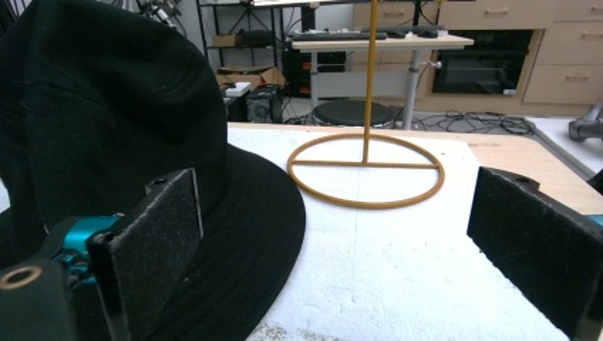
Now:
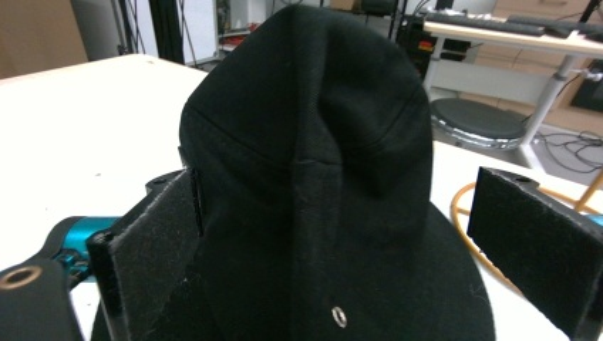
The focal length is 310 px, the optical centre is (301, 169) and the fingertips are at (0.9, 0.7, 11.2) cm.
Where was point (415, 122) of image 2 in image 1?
[198, 80]
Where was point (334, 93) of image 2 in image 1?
[106, 62]
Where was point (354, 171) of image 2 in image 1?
[145, 123]
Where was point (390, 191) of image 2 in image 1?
[187, 136]
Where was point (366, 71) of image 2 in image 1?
[135, 44]
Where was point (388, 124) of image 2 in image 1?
[172, 84]
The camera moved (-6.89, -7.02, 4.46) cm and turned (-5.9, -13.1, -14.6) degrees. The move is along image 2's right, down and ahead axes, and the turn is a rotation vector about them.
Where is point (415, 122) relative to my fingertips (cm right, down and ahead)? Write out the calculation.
Same point in image 1: (198, 80)
Lens distortion: small
With the camera's turn undone = (198, 80) rotated by (5.9, 13.1, 14.6) degrees = (299, 34)
Parallax in x = 299 - 415 = -116 px
Pixels from centre = 299 - 301 = -2 px
Depth = (focal length * move right - pixels from centre * move ahead) / parallax = (310 * (-6.89) - (-2) * 4.46) / (-116) = (-2135.9 - (-8.92)) / (-116) = -2126.98 / (-116) = 18.3 cm
Right of the camera = (x - centre x) * depth / focal length = (415 - 301) * 18.3 / 310 = 6.7 cm
Down from the camera = (y - centre y) * depth / focal length = (122 - 169) * 18.3 / 310 = -2.8 cm
From the fingertips = (right, down, depth) - fingertips = (6.7, -2.8, 18.3) - (0.9, 0.7, 11.2) = (5.8, -3.5, 7.1) cm
Between the fingers? no
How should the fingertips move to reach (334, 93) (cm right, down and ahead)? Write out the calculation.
Same point in image 1: (106, 62)
Lens distortion: small
With the camera's turn undone = (106, 62) rotated by (5.9, 13.1, 14.6) degrees = (221, 2)
Parallax in x = 221 - 334 = -113 px
Pixels from centre = 221 - 301 = -80 px
Depth = (focal length * move right - pixels from centre * move ahead) / parallax = (310 * (-6.89) - (-80) * 4.46) / (-113) = (-2135.9 - (-356.8)) / (-113) = -1779.1 / (-113) = 15.7 cm
Right of the camera = (x - centre x) * depth / focal length = (334 - 301) * 15.7 / 310 = 1.7 cm
Down from the camera = (y - centre y) * depth / focal length = (93 - 169) * 15.7 / 310 = -3.8 cm
From the fingertips = (right, down, depth) - fingertips = (1.7, -3.8, 15.7) - (0.9, 0.7, 11.2) = (0.8, -4.5, 4.5) cm
Between the fingers? no
